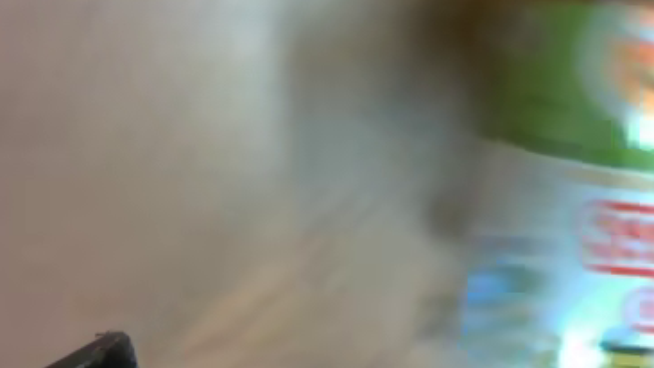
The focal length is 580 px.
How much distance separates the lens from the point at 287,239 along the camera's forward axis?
23.8 centimetres

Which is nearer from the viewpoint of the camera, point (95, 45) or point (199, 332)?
point (95, 45)

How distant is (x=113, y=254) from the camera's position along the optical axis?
24.7cm

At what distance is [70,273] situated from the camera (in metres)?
0.253

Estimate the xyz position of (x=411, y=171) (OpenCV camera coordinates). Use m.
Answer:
(0.033, -0.005, 0.222)

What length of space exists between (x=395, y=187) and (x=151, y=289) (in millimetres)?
110

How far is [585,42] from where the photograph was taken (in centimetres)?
15.3

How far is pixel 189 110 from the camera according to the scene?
0.220 meters

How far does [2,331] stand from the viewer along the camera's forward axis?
10.51 inches

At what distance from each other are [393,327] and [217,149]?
105 mm

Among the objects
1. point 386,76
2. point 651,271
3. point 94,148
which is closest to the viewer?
point 651,271

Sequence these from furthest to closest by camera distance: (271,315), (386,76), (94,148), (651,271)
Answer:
1. (271,315)
2. (94,148)
3. (386,76)
4. (651,271)

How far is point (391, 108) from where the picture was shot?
0.213 meters

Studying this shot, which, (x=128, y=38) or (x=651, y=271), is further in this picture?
(x=128, y=38)

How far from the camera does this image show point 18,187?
9.41 inches

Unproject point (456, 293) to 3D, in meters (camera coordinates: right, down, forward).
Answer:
(0.055, 0.046, 0.242)

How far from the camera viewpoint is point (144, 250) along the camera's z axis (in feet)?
0.806

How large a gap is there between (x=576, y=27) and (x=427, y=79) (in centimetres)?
6.3

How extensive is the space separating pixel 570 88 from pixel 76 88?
0.171 meters

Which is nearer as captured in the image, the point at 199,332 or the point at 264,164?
the point at 264,164

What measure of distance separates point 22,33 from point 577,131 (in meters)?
0.189

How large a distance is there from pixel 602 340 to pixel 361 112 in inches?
4.40

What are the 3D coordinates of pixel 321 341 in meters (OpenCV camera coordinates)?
(-0.001, 0.068, 0.257)
